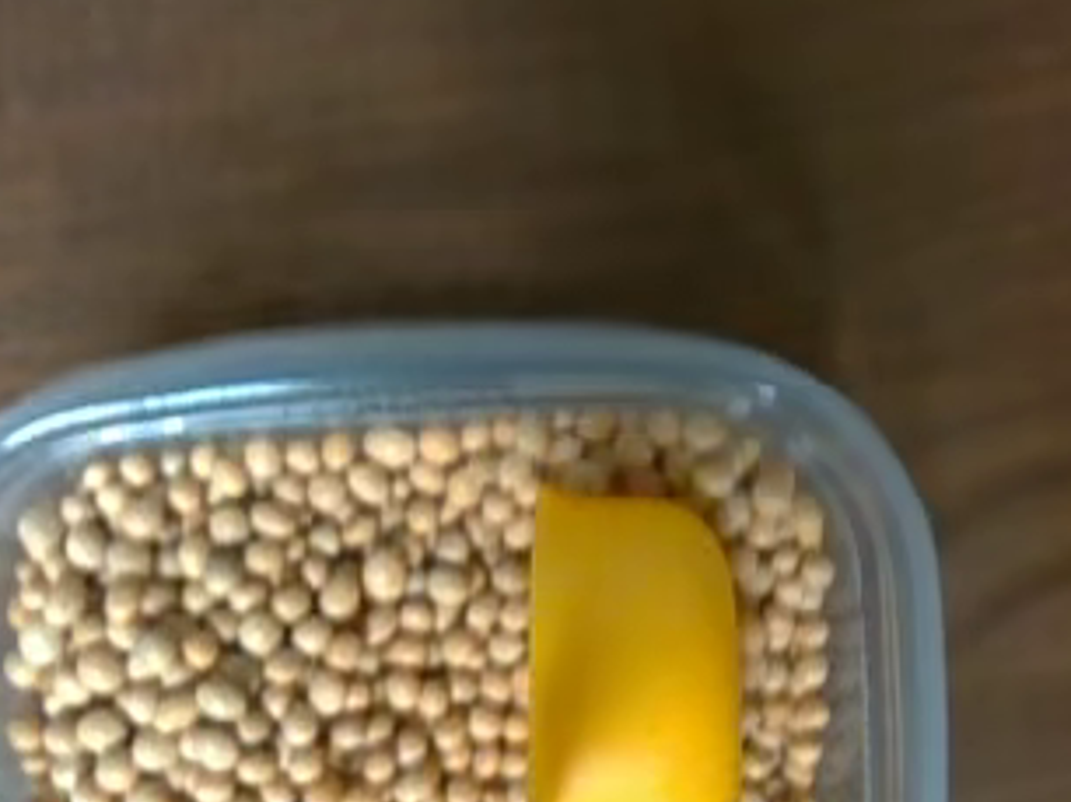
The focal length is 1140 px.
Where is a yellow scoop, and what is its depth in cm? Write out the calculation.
Location: (631, 607)
Edge pixels: (530, 714), (736, 714)
Apparent size = 736 - 530 = 206 px
Physical size ~ 3.2 cm
Distance = focal length * physical size / apparent size = 1140 * 3.2 / 206 = 17.7 cm
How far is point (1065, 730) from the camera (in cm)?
25.3
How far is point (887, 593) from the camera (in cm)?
17.6
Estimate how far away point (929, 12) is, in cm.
23.6
